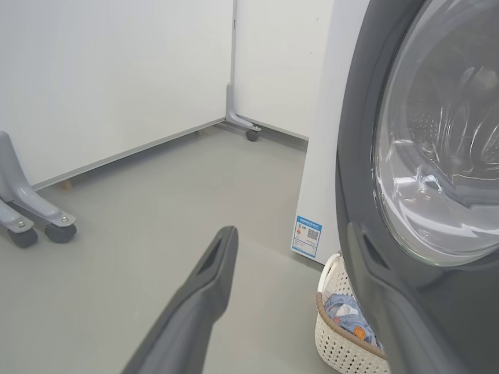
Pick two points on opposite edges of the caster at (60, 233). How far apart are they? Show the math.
True size ≈ 6.5 cm
Endpoints: (44, 233), (74, 234)
Apparent size = √((74 - 44)² + (234 - 233)²) = 30 px
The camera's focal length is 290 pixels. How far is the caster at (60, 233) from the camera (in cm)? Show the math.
Depth = focal length · true size / apparent size = 290 · 6.5 / 30 = 62.8 cm
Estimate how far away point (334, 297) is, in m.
0.57
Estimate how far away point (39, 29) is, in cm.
61.2
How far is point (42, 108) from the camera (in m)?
0.67
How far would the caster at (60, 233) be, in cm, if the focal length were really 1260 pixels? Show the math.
Depth = focal length · true size / apparent size = 1260 · 6.5 / 30 = 273.0 cm
